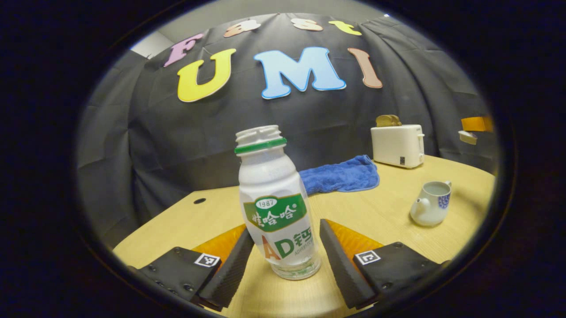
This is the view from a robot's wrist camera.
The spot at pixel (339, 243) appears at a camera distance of 3.6 inches.
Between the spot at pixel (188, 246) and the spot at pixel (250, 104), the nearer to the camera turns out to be the spot at pixel (188, 246).
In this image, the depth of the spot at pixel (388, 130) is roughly 17.3 inches.
